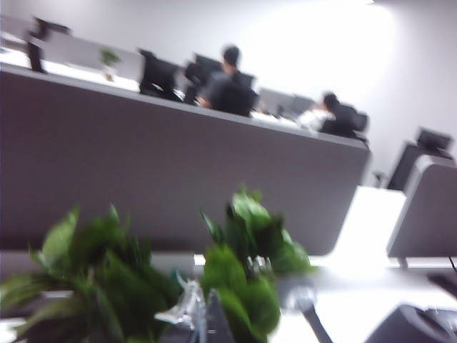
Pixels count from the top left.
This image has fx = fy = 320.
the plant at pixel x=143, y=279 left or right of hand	left
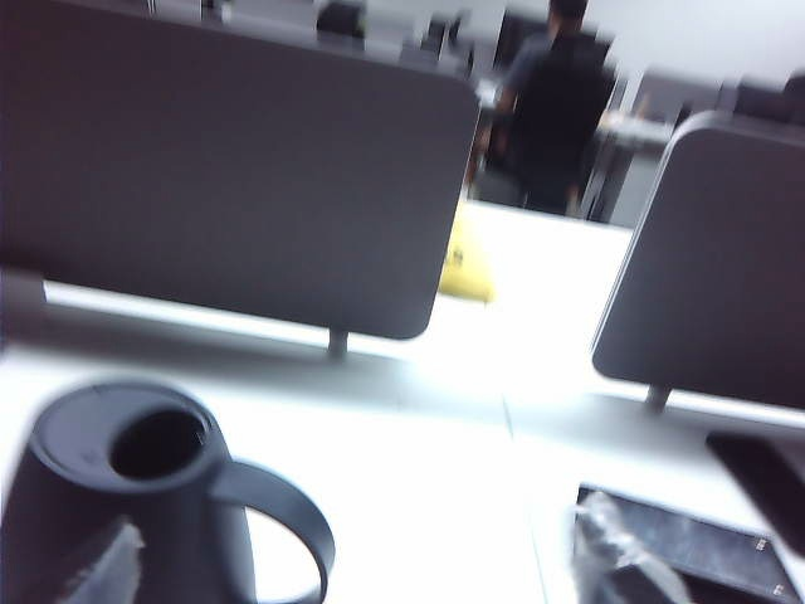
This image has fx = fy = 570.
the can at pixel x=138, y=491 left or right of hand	left
